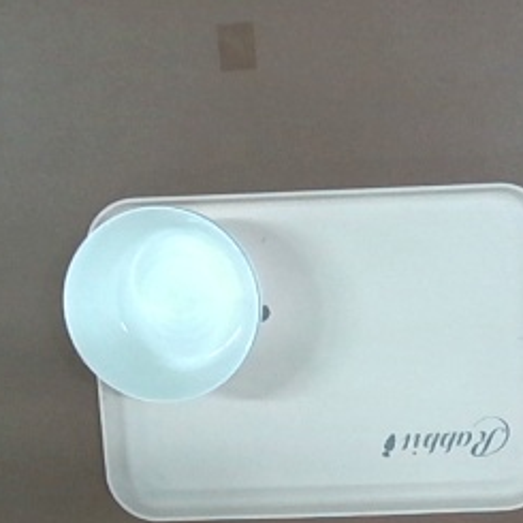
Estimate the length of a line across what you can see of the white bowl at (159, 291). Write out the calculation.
True span ~ 11.8 cm
Edge pixels: (162, 208), (162, 400)
Span in pixels = 400 - 208 = 192 px
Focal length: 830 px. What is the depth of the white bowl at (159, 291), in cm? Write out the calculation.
Depth = focal length * true span / span in pixels = 830 * 11.8 / 192 = 51.0 cm
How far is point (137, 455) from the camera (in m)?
0.57
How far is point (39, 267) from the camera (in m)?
0.56
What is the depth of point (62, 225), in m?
0.55
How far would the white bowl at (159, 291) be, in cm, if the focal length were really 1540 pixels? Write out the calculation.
Depth = focal length * true span / span in pixels = 1540 * 11.8 / 192 = 94.6 cm
